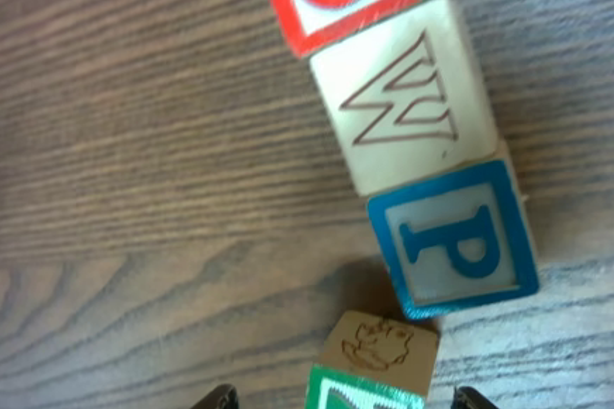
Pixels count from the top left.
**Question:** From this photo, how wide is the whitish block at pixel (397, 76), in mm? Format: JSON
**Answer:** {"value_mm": 30}

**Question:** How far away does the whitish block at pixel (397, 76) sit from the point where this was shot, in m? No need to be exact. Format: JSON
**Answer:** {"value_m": 0.09}

